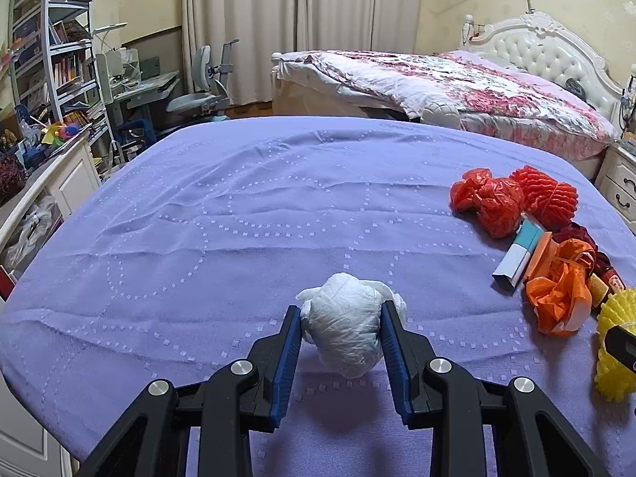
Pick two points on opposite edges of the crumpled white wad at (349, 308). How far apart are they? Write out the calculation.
Actual size ≈ 3.9 cm
Endpoints: (320, 359), (367, 280)
Size in the image = sqrt((367 - 320)^2 + (359 - 280)^2) = 92 px
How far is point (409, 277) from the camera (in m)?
0.190
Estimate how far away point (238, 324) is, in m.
0.159
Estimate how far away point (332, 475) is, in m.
0.099
